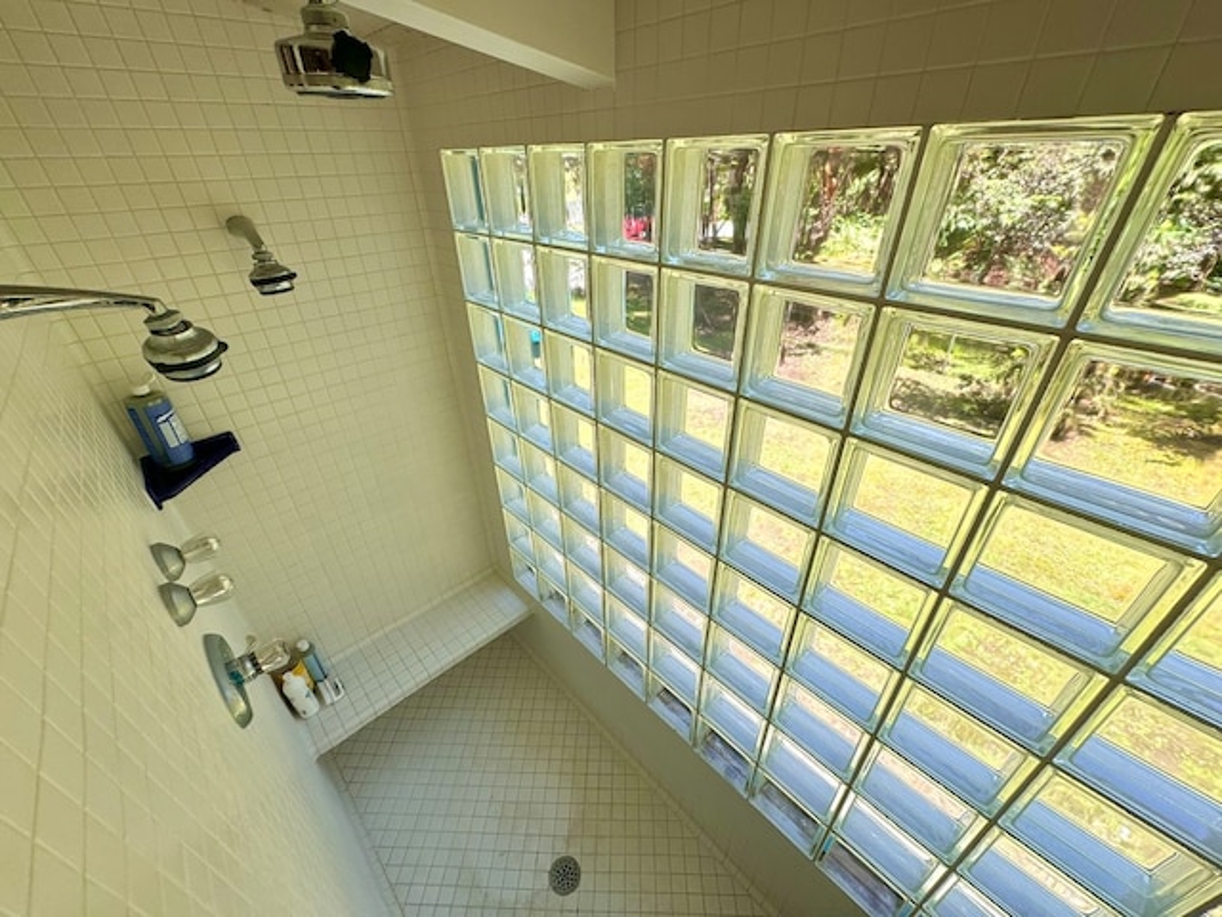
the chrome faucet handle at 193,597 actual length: 99 millimeters.
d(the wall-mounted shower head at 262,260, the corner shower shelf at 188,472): 384 millimeters.
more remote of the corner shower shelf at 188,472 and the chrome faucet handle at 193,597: The corner shower shelf.
